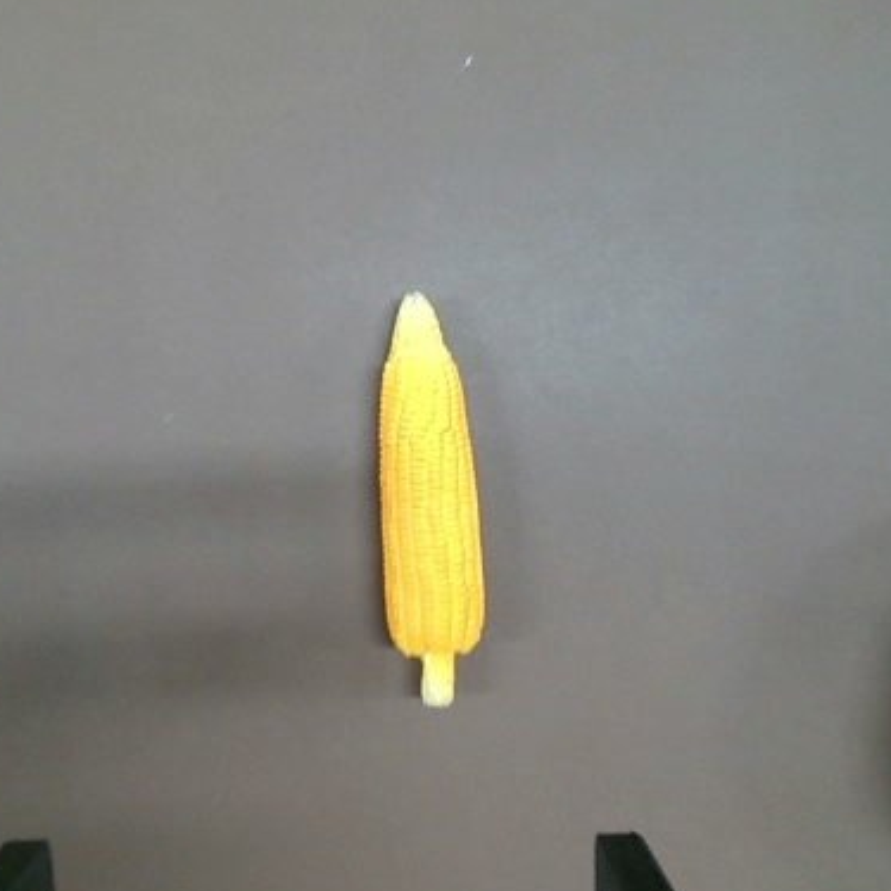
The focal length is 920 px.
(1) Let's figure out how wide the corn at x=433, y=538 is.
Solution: 46mm
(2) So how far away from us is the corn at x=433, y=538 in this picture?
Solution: 443mm
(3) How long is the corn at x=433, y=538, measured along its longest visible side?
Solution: 206mm
